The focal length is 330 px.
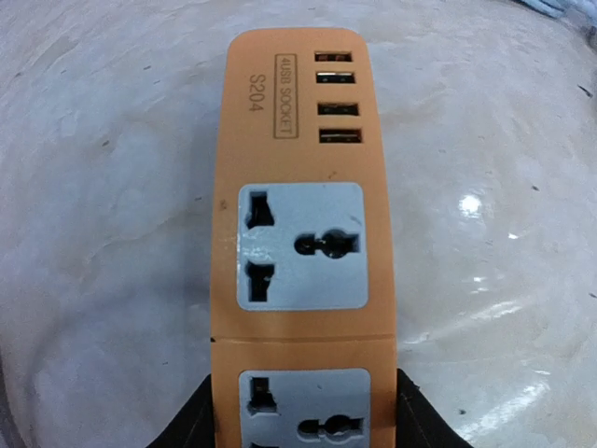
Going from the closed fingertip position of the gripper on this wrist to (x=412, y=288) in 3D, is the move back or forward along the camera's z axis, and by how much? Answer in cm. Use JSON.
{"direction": "forward", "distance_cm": 2.0}

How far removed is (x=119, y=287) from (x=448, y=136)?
0.495 ft

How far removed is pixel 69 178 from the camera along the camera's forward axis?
0.13 meters

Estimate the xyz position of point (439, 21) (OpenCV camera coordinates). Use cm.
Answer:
(7.9, -11.4, 15.0)

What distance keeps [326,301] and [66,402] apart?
0.410 ft

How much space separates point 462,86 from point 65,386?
229 millimetres

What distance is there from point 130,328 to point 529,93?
0.22m

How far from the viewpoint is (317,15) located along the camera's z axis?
0.15 meters

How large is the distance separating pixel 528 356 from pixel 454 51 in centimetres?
15.0

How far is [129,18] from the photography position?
159 mm

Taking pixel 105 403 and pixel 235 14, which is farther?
pixel 235 14

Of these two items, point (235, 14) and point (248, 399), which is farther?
point (235, 14)

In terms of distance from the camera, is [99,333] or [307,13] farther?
[307,13]

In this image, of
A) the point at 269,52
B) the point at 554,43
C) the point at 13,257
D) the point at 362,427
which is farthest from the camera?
the point at 554,43

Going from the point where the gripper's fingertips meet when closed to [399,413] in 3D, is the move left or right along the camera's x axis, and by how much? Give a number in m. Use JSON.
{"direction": "right", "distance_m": 0.024}

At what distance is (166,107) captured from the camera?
0.14m

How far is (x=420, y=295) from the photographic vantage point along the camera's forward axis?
0.11 metres

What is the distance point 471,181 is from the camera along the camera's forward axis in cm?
12.4

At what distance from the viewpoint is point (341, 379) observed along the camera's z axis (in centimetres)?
7.5

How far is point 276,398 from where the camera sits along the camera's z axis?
74 millimetres

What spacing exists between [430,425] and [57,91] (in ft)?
0.75

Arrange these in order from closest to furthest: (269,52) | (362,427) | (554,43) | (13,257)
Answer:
(362,427) < (269,52) < (13,257) < (554,43)

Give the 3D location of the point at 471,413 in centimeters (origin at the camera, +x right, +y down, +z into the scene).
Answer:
(6.6, 7.3, 10.0)

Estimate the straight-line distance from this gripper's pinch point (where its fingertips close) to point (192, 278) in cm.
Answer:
5.6

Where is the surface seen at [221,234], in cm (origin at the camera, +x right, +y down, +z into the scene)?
(-2.0, 0.3, 8.4)

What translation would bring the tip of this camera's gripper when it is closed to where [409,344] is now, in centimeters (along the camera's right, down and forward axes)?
(3.8, -0.7, 1.4)

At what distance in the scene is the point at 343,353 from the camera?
0.251ft
